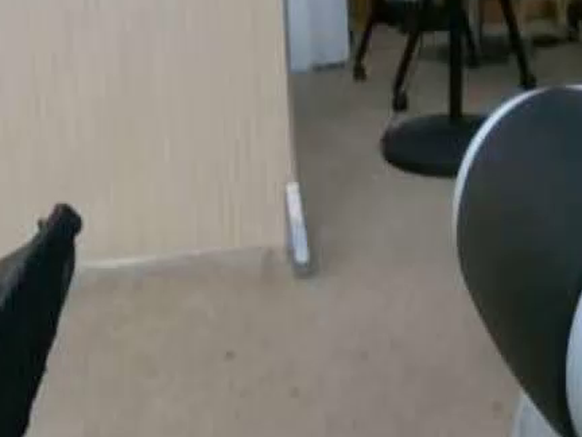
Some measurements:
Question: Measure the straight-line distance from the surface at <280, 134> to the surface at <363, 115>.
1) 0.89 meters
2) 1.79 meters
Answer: 1) 0.89 meters

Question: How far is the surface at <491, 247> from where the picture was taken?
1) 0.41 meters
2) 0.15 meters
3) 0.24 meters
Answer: 1) 0.41 meters

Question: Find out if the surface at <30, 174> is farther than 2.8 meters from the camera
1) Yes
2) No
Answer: 2) No

